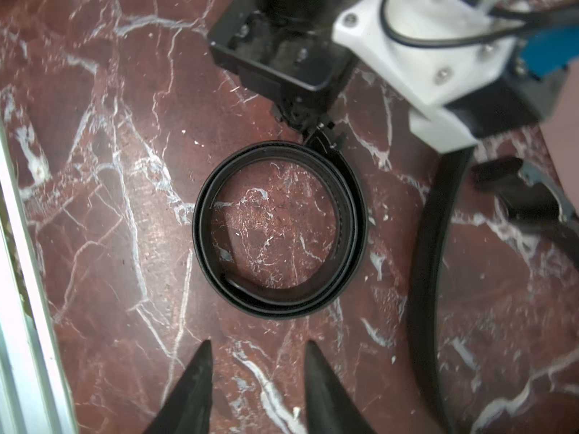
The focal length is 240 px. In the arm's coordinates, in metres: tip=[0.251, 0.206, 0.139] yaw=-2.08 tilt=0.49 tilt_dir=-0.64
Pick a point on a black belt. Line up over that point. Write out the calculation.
Black belt: at (317, 156)
Going straight down, the gripper lands at: (248, 276)
Gap right in the image: about 0.055 m
Gap up in the image: about 0.097 m
Image right, in the arm's axes = (cos(yaw), sin(yaw)) = (cos(-2.08), sin(-2.08)) = (-0.487, -0.873)
Image up, in the arm's axes = (-sin(yaw), cos(yaw)) = (0.873, -0.487)
Move = gap right * image right + gap up * image up = 0.055 * (-0.487, -0.873) + 0.097 * (0.873, -0.487) = (0.058, -0.095) m
New position = tip + move = (0.251, 0.206) + (0.058, -0.095) = (0.309, 0.111) m
Distance to move = sqrt(0.058^2 + (-0.095)^2) = 0.111 m
Already lined up (within 0.02 m)? 0.111 >= 0.02, so no
